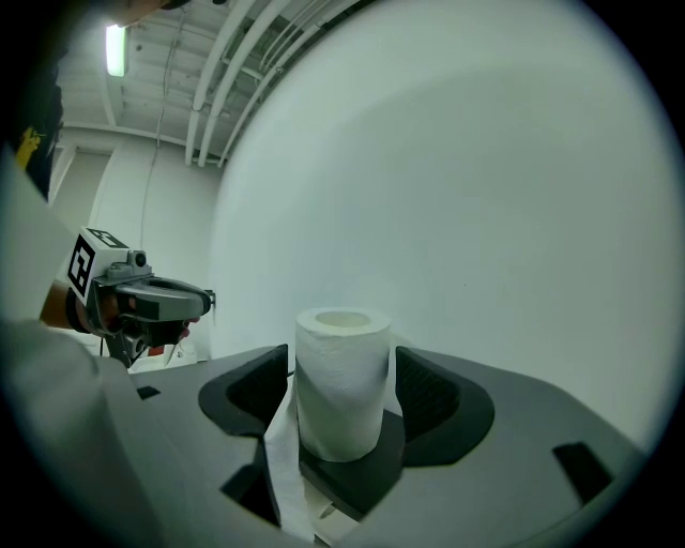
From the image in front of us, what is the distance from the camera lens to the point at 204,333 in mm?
1294

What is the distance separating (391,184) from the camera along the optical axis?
139mm

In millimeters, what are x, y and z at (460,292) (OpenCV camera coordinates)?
(83, 16, 97)

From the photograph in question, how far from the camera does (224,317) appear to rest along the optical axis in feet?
1.937

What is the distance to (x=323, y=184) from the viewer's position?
205 millimetres

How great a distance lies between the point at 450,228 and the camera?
0.105 metres

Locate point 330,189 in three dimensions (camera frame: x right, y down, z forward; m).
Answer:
(-0.015, -0.103, 0.195)

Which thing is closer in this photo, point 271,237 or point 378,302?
point 378,302

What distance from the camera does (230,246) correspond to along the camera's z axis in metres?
0.564

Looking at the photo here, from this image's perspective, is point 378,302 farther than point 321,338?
Yes

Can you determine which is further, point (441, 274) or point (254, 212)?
point (254, 212)

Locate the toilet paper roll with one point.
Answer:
(343, 377)

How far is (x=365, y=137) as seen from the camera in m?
0.163

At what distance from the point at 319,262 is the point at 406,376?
0.498 ft

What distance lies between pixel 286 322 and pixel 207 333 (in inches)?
68.82

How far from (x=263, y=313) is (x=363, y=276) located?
0.239 m

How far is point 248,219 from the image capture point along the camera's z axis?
0.424 metres

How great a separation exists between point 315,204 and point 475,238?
0.620 ft
